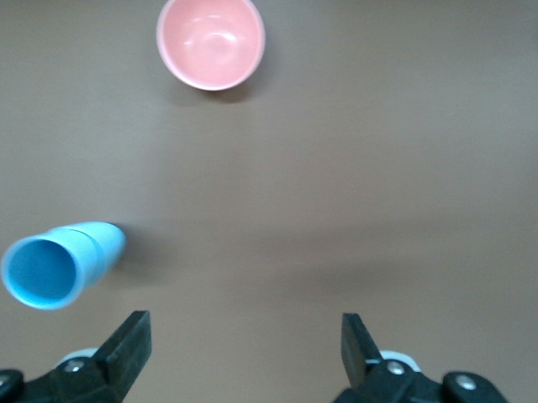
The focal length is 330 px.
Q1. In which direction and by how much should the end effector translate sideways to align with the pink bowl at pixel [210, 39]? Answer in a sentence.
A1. To line the gripper up with the pink bowl at pixel [210, 39], it needs to move 74 mm left.

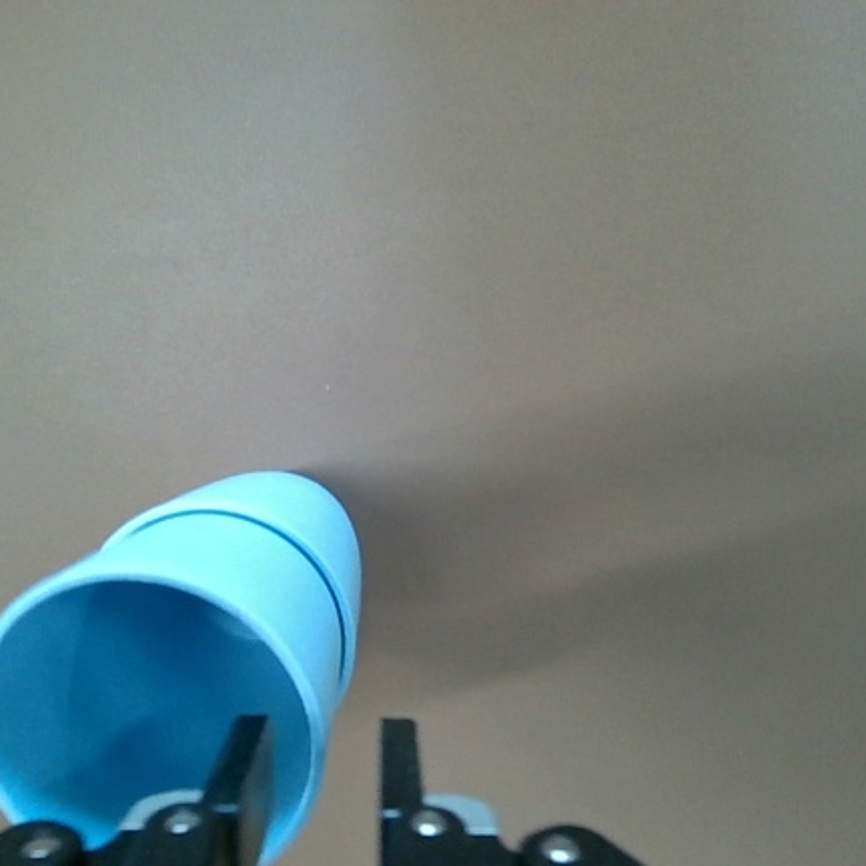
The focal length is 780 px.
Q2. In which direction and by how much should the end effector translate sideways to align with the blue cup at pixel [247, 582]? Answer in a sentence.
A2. To line the gripper up with the blue cup at pixel [247, 582], it needs to move 18 mm left.

